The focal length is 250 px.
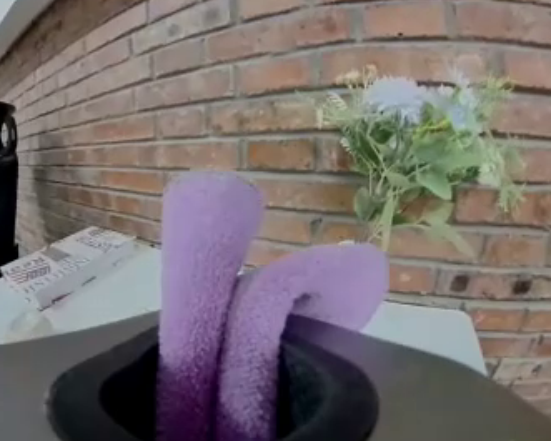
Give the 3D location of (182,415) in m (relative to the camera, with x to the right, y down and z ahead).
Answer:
(-0.028, 0.069, 0.074)

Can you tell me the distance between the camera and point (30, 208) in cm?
80.0

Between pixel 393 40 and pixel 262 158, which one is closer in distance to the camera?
pixel 393 40

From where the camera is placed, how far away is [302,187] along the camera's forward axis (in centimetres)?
38.1

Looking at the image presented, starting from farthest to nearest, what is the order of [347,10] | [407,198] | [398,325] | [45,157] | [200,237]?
[45,157], [398,325], [347,10], [407,198], [200,237]

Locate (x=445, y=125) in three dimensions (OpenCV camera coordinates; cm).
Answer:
(14.2, -7.2, 18.6)

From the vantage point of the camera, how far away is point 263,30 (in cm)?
31.0

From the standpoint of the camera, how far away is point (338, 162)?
1.151ft

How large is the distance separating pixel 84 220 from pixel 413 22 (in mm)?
892

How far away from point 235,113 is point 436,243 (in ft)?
1.17

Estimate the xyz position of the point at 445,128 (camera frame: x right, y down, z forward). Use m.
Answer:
(0.143, -0.070, 0.188)

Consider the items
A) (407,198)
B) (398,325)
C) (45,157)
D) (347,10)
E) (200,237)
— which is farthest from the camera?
(45,157)

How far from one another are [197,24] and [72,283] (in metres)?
0.52

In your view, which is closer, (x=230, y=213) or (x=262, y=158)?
(x=230, y=213)

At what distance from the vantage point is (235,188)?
0.09m

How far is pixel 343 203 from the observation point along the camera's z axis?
0.37 meters

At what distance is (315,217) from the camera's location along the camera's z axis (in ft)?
1.28

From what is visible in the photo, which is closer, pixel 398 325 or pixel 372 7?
pixel 372 7

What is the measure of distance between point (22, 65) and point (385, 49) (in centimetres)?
117.3

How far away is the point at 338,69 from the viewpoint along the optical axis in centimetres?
30.5

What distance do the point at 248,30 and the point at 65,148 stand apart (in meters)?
0.64

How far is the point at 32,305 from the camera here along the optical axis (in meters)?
0.30

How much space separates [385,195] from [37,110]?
3.382ft
